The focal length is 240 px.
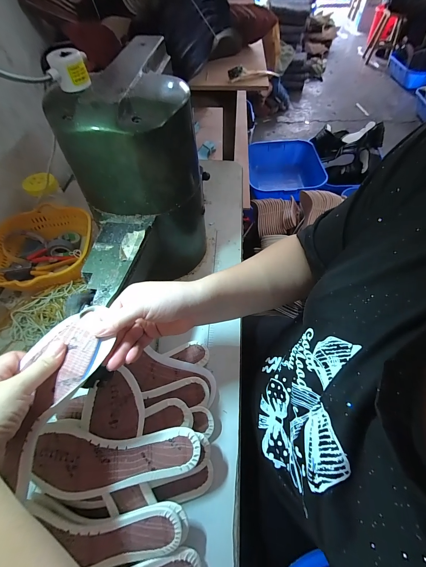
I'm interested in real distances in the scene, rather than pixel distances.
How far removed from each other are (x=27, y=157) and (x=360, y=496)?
32.85 inches

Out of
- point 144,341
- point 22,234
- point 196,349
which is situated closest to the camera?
point 144,341

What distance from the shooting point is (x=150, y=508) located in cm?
29.2

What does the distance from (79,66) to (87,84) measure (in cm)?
1.8

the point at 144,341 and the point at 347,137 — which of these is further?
the point at 347,137

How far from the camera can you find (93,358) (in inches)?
10.24

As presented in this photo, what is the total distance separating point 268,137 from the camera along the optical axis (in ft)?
6.97

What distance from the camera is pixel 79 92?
1.032 ft

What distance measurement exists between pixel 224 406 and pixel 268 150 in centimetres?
185.8

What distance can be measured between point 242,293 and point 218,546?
13.05 inches

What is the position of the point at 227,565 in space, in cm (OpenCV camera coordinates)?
(1.9, 35.5, 30.4)

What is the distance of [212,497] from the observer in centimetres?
34.1

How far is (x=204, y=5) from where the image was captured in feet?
1.97

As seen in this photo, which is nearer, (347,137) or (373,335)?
(373,335)

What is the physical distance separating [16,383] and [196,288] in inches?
7.59

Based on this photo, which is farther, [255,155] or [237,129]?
[255,155]

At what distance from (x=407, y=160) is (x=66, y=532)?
0.51m

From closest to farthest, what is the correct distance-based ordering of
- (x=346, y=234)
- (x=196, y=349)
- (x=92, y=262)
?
(x=346, y=234)
(x=92, y=262)
(x=196, y=349)

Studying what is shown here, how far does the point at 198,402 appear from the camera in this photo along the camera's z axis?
1.256 ft

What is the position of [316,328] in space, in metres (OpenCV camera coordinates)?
(0.103, 0.045, 0.242)

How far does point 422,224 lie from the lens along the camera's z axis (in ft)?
0.58

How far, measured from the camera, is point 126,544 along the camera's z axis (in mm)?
283

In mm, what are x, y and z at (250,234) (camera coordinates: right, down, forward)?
(197, -261, 1287)
